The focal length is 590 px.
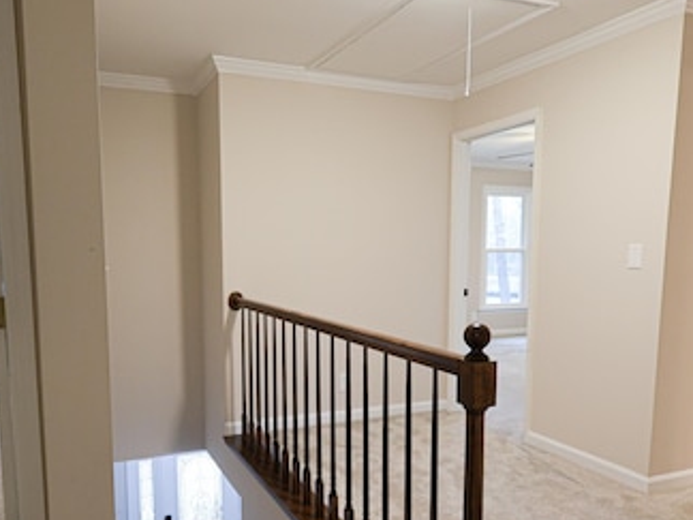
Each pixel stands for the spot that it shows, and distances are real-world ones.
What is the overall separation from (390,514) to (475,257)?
5.73 m

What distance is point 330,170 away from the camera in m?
3.94

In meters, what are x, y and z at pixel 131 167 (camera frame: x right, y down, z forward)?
(-1.43, -0.59, 3.89)

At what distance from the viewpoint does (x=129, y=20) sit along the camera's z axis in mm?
3020

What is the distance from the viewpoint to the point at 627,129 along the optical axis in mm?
3064

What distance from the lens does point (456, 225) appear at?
14.1 feet

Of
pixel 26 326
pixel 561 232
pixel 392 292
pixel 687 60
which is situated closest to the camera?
pixel 26 326

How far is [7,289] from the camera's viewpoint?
1413mm

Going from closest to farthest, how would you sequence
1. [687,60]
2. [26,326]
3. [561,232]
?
[26,326], [687,60], [561,232]

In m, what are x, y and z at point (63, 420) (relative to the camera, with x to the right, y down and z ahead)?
(-0.68, 0.38, 1.33)

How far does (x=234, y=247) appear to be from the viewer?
366cm

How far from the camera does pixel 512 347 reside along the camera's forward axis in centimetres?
752

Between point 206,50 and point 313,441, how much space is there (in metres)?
2.40

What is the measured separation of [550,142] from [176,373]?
2.84m

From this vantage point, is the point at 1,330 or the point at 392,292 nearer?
the point at 1,330

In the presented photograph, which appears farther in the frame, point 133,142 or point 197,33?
point 133,142

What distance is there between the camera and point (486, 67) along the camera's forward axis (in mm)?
3843

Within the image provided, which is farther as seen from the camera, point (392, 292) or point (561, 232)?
point (392, 292)

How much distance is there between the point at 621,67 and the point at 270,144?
1.95 m

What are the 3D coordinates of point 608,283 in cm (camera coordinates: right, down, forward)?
(134, 14, 314)

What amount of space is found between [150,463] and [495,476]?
411 cm

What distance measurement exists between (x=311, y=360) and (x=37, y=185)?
105 inches

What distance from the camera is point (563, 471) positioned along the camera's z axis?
10.3ft
